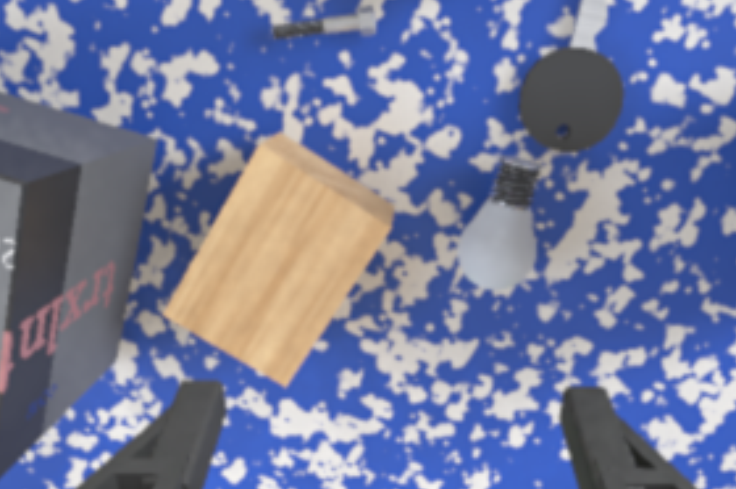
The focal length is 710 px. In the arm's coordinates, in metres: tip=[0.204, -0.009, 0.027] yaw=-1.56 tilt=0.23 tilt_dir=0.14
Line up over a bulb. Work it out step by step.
Bulb: at (503, 230)
Where the gripper would land: (402, 286)
Gap right in the image: about 0.027 m
Gap up in the image: about 0.022 m
Image right, in the arm's axes = (cos(yaw), sin(yaw)) = (cos(-1.56), sin(-1.56)) = (0.011, -1.000)
Image up, in the arm's axes = (-sin(yaw), cos(yaw)) = (1.000, 0.011)
Move = gap right * image right + gap up * image up = 0.027 * (0.011, -1.000) + 0.022 * (1.000, 0.011) = (0.022, -0.027) m
Target = tip + move = (0.204, -0.009) + (0.022, -0.027) = (0.226, -0.036) m
Length of the move = sqrt(0.022^2 + (-0.027)^2) = 0.035 m
Lined up before the move (within 0.02 m)? 0.035 >= 0.02, so no
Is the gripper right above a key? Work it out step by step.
Key: at (579, 69)
Where the gripper would land: (402, 286)
Gap right in the image: about 0.046 m
Gap up in the image: about 0.063 m
Image right, in the arm's axes = (cos(yaw), sin(yaw)) = (cos(-1.56), sin(-1.56)) = (0.011, -1.000)
Image up, in the arm's axes = (-sin(yaw), cos(yaw)) = (1.000, 0.011)
Move = gap right * image right + gap up * image up = 0.046 * (0.011, -1.000) + 0.063 * (1.000, 0.011) = (0.064, -0.045) m
Target = tip + move = (0.204, -0.009) + (0.064, -0.045) = (0.268, -0.054) m
Length of the move = sqrt(0.064^2 + (-0.045)^2) = 0.078 m
Lined up (within 0.02 m)? 0.078 >= 0.02, so no
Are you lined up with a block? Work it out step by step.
Block: at (279, 258)
Where the gripper would land: (402, 286)
Gap right in the image: about -0.031 m
Gap up in the image: about 0.015 m
Image right, in the arm's axes = (cos(yaw), sin(yaw)) = (cos(-1.56), sin(-1.56)) = (0.011, -1.000)
Image up, in the arm's axes = (-sin(yaw), cos(yaw)) = (1.000, 0.011)
Move = gap right * image right + gap up * image up = -0.031 * (0.011, -1.000) + 0.015 * (1.000, 0.011) = (0.015, 0.031) m
Target = tip + move = (0.204, -0.009) + (0.015, 0.031) = (0.219, 0.022) m
Length of the move = sqrt(0.015^2 + 0.031^2) = 0.034 m
Lined up (within 0.02 m)? 0.034 >= 0.02, so no
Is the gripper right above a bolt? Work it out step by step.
Bolt: at (329, 24)
Where the gripper would land: (402, 286)
Gap right in the image: about -0.020 m
Gap up in the image: about 0.073 m
Image right, in the arm's axes = (cos(yaw), sin(yaw)) = (cos(-1.56), sin(-1.56)) = (0.011, -1.000)
Image up, in the arm's axes = (-sin(yaw), cos(yaw)) = (1.000, 0.011)
Move = gap right * image right + gap up * image up = -0.020 * (0.011, -1.000) + 0.073 * (1.000, 0.011) = (0.073, 0.021) m
Target = tip + move = (0.204, -0.009) + (0.073, 0.021) = (0.277, 0.012) m
Length of the move = sqrt(0.073^2 + 0.021^2) = 0.076 m
Lined up (within 0.02 m)? 0.076 >= 0.02, so no
